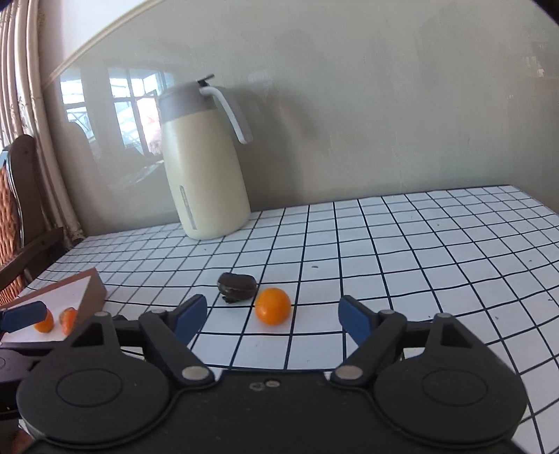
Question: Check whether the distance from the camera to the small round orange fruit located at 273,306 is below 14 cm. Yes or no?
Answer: no

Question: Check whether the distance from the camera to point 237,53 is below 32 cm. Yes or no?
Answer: no

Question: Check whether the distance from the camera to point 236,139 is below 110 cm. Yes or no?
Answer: yes

